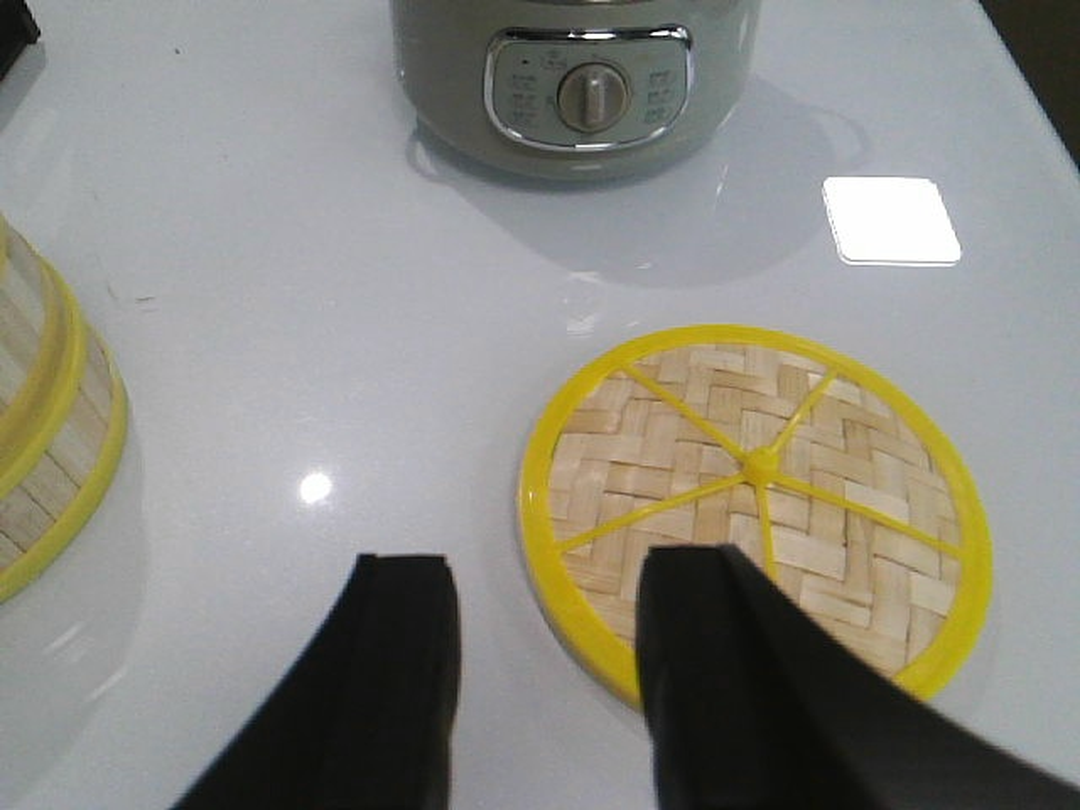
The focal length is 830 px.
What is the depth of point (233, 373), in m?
0.463
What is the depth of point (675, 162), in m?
0.577
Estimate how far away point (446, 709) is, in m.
0.089
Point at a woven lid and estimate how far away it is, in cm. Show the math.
Position in the image: (755, 439)
Endpoints: (522, 516), (981, 508)
Span in pixels = sqrt((981 - 522)^2 + (516 - 508)^2) = 459 px
Real span ≈ 21.8 cm
Depth = focal length * real span / span in pixels = 830 * 21.8 / 459 = 39.4 cm
